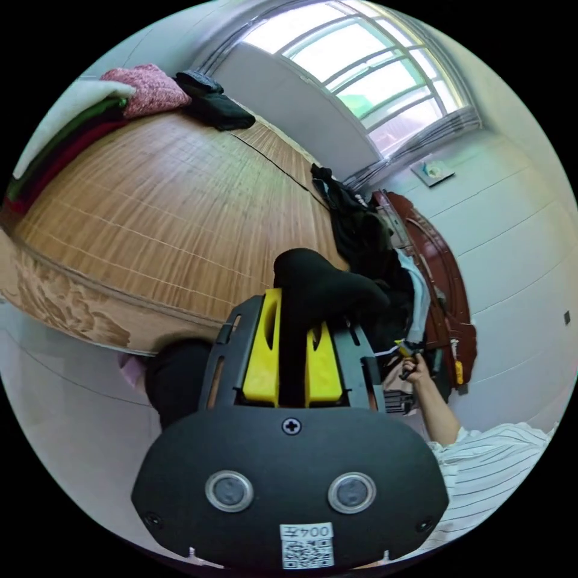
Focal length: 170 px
What distance is there between pixel (192, 273) and pixel (422, 256), in centimetres? Answer in JSON. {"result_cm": 203.8}
how far away is pixel (422, 256) from the camera in this shot
(Unit: centimetres) Answer in JSON. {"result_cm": 149.1}
Distance between pixel (161, 275) and pixel (433, 261) please
(Unit: centimetres) Answer in JSON. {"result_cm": 211.1}
Pixel (196, 335) from pixel (158, 259), distance, in centimetres? Answer in JSON. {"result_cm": 15.2}
How far does pixel (196, 335) lie from the point of view of this shot, in centimetres? Answer in JSON. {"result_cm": 27.1}
